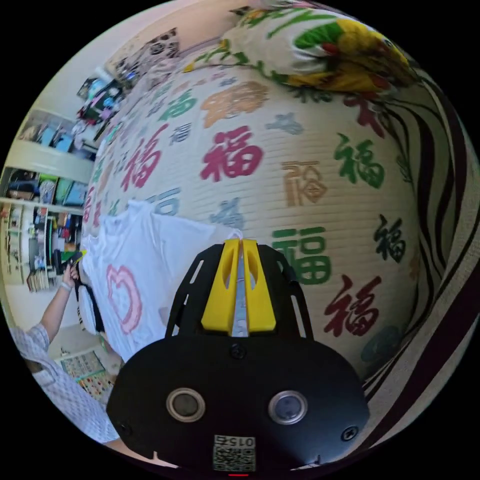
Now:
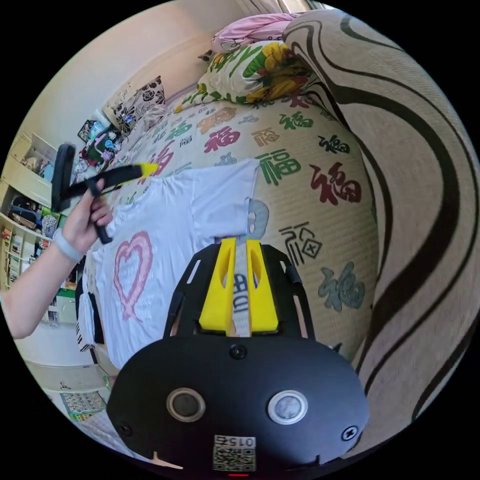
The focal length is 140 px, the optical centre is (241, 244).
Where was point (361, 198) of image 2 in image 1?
[369, 332]
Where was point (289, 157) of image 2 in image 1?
[325, 251]
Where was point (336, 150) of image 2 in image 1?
[390, 253]
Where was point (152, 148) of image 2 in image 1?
[144, 126]
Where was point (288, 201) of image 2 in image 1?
hidden
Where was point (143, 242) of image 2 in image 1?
[131, 284]
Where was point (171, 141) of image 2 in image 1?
[164, 124]
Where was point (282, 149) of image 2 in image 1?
[322, 228]
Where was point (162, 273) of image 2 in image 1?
[153, 327]
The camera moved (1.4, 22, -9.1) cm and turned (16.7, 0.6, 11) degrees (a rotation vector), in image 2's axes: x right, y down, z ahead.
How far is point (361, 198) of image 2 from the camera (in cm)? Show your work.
In image 1: (369, 332)
Lens distortion: too large to triangulate
Depth by eye ~ 19.4 cm
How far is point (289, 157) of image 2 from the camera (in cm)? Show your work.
In image 1: (325, 251)
Lens distortion: too large to triangulate
Depth by eye ~ 25.5 cm
